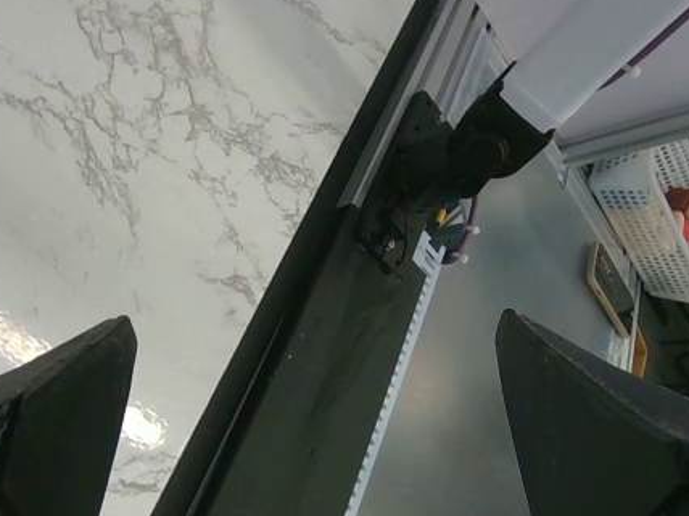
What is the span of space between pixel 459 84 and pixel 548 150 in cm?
21.1

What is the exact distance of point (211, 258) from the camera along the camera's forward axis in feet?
1.413

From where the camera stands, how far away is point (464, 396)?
62.5cm

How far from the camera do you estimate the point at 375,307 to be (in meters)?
0.544

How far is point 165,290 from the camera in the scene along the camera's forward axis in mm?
400

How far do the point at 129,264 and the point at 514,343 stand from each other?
30.1cm

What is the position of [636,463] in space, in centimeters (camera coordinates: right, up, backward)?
(3.8, -2.7, -8.4)

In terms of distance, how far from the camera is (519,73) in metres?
0.467

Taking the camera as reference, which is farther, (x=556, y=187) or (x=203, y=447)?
(x=556, y=187)

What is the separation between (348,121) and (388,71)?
0.322 feet

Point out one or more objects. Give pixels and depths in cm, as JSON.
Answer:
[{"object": "marble table", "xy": [39, 100], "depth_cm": 35.7}]

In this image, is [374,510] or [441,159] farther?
[441,159]

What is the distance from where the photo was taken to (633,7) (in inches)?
16.06

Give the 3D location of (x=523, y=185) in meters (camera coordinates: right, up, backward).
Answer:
(0.221, 0.090, -0.788)

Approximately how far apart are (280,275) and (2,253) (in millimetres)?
205

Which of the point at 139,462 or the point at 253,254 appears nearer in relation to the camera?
the point at 139,462

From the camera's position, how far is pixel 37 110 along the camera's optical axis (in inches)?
13.98

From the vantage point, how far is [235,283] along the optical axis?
44.3cm
